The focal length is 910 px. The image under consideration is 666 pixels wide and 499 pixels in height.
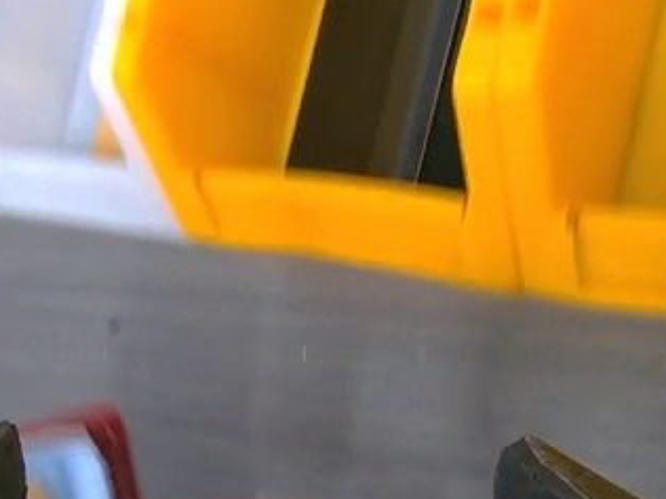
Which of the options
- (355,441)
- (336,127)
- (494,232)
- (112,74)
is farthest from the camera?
(336,127)

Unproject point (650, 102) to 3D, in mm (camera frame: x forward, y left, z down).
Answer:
(266, -88, -40)

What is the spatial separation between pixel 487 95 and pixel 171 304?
179 millimetres

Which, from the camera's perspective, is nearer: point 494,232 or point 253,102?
point 494,232

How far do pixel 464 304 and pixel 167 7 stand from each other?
12.7 centimetres

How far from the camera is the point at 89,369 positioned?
0.365 meters

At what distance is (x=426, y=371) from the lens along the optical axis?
0.943 feet

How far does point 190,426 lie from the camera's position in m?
0.332

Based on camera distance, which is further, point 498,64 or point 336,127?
point 336,127

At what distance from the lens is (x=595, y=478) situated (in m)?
0.118

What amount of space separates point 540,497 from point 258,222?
0.582 ft

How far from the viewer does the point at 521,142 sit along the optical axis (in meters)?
0.213

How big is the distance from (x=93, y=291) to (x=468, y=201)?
194 millimetres

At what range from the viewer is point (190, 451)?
330mm

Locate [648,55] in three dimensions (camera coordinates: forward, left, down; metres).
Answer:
(0.268, -0.088, -0.053)

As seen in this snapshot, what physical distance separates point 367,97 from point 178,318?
0.109 metres

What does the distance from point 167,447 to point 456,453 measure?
4.60 inches

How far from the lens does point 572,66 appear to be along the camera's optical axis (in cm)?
21.9

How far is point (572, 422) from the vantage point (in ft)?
0.856

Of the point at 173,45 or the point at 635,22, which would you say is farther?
the point at 173,45

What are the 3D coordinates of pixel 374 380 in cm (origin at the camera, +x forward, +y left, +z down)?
(29.7, -1.3, 4.3)

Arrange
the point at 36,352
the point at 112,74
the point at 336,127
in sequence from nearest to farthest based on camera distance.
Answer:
the point at 112,74
the point at 336,127
the point at 36,352

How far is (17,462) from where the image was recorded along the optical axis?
0.457 feet
